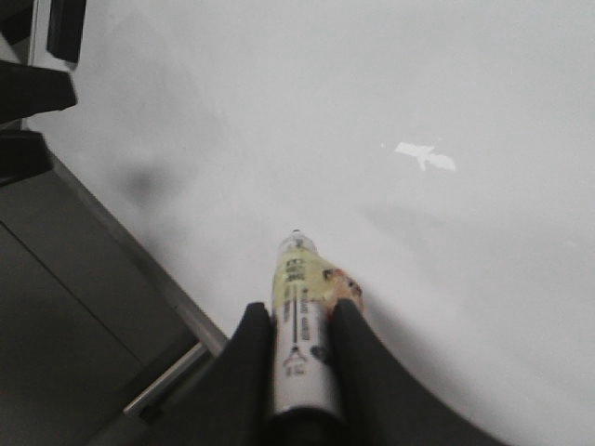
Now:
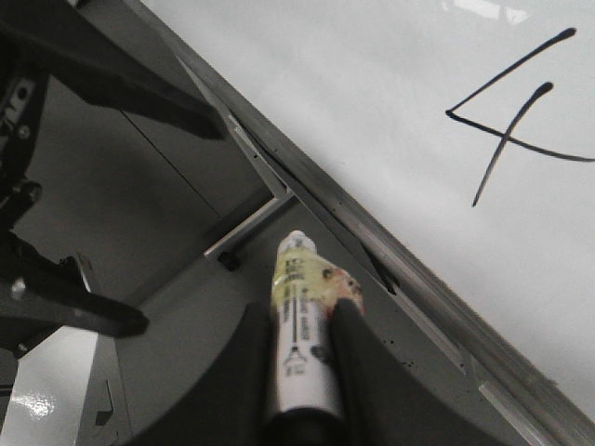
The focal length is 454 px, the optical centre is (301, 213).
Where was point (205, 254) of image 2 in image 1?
[125, 410]
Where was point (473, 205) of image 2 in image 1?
hidden
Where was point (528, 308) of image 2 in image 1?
out of view
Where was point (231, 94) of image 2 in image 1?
[133, 254]
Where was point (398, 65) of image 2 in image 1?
[270, 235]
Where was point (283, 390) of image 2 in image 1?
moved
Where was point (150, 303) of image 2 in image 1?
out of view
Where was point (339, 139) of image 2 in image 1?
[229, 299]
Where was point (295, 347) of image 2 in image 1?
moved
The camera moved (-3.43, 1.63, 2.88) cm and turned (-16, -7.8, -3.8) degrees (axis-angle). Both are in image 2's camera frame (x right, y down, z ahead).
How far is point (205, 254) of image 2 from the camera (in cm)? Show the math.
Same point in image 1: (125, 410)
Lens distortion: small
With the camera's turn undone = (125, 410) rotated by (16, 7.8, 3.8) degrees = (196, 259)
Parallax in x = 196 - 205 = -9 px, too small to triangulate
Depth by eye ~ 147.3 cm
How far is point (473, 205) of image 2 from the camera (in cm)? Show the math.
Same point in image 1: hidden, so can't triangulate
Depth by eye ~ 23.6 cm
